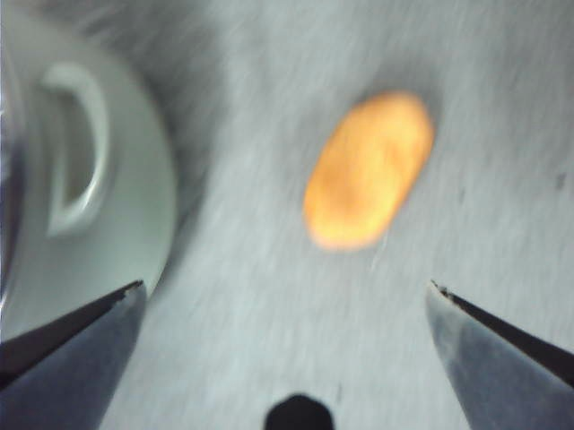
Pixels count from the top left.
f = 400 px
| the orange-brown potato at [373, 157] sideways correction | right 1.7 in |
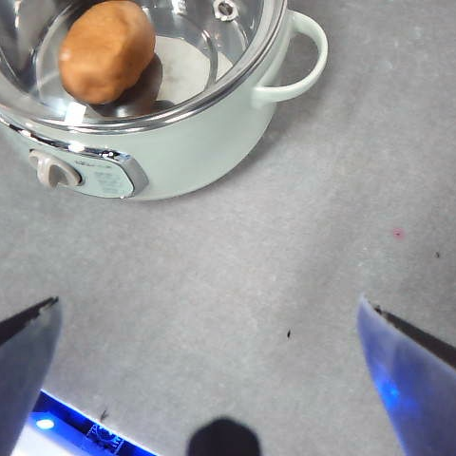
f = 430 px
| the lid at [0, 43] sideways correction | left 6.6 in |
